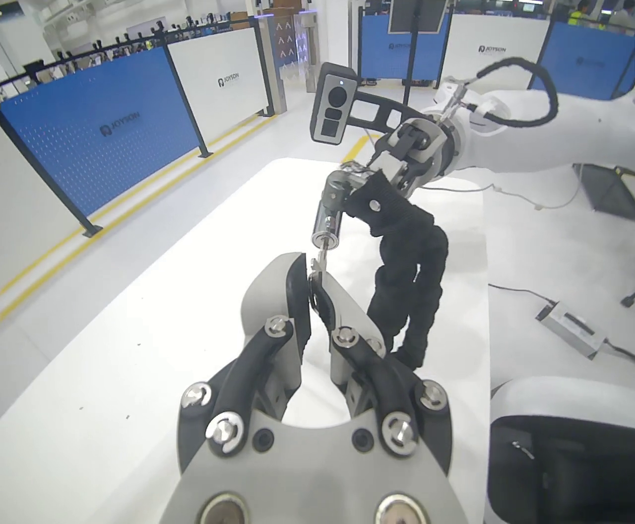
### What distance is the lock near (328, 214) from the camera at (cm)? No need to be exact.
14

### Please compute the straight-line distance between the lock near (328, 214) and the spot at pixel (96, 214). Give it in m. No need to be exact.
2.90

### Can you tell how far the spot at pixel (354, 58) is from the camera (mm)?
3152

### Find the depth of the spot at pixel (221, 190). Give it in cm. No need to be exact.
217

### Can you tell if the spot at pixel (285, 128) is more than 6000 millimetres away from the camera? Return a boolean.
False

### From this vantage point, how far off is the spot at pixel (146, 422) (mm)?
280

